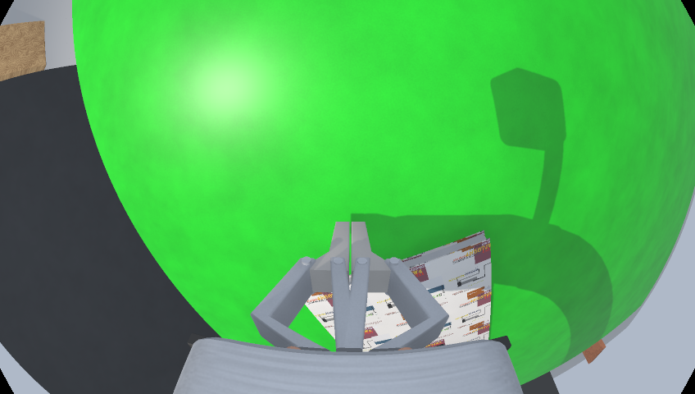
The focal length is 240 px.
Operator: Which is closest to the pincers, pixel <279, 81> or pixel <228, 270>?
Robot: pixel <279, 81>
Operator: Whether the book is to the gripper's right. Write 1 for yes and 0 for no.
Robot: 1
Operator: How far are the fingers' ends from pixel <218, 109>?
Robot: 114 mm
